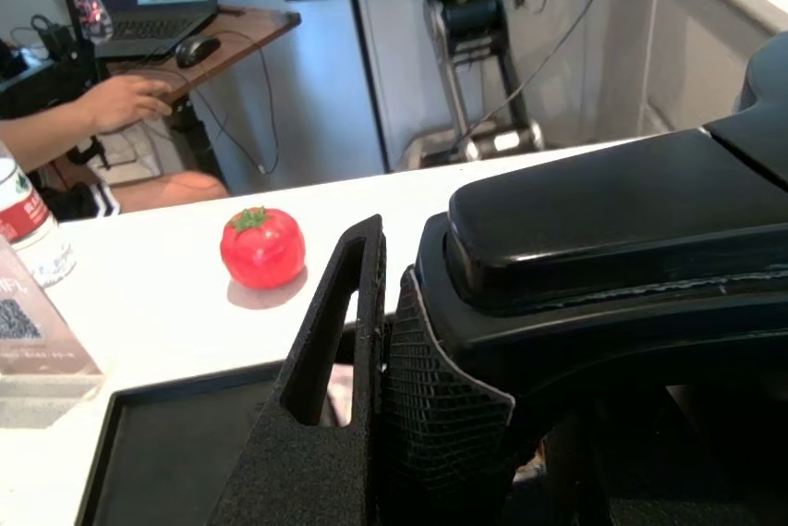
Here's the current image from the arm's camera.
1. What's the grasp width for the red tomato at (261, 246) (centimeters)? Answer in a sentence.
A gripper closing on the red tomato at (261, 246) needs an opening of about 7.4 centimeters.
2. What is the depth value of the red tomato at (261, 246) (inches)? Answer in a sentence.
From the viewpoint of this photo, the red tomato at (261, 246) is 20.6 inches away.
